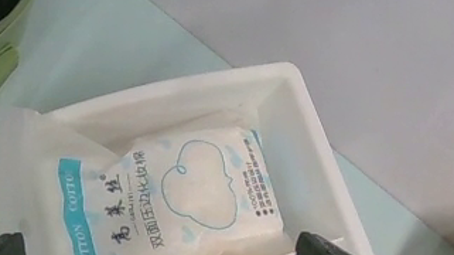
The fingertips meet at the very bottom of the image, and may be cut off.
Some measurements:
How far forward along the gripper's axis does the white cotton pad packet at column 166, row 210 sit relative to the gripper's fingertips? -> 75 millimeters
